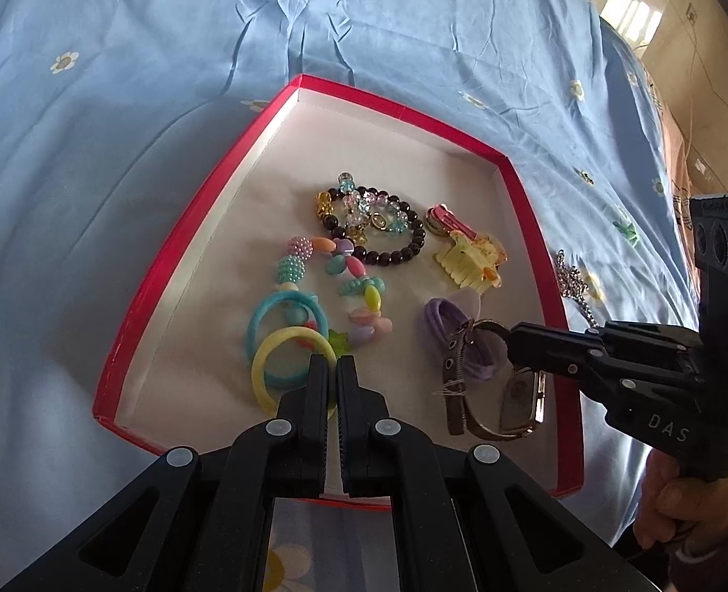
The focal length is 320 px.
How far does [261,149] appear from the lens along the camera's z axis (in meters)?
0.188

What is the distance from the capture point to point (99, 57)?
0.681 ft

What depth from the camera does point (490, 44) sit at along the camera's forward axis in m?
0.397

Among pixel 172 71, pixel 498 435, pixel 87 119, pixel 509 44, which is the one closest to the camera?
pixel 498 435

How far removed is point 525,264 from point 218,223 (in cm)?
20.7

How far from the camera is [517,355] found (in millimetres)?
146

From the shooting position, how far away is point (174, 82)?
23.2cm

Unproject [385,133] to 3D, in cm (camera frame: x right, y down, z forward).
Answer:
(2.2, -14.2, 25.7)

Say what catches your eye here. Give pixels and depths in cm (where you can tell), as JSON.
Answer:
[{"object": "brown-strapped wristwatch", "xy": [493, 399], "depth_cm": 15.1}, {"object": "shallow red cardboard box", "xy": [179, 249], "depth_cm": 11.6}, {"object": "yellow elastic ring", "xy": [276, 358]}]

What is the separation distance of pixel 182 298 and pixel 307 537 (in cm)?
11.5

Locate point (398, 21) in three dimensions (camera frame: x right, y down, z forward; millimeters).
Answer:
(67, -413, 351)

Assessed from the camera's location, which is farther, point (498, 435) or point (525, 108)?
point (525, 108)

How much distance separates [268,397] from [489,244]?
0.487 ft

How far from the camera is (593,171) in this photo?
46.9 cm

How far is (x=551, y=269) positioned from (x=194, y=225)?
214 millimetres

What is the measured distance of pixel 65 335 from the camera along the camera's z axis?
9.5 centimetres

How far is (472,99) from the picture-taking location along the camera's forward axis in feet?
1.271

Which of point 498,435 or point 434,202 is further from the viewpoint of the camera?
point 434,202
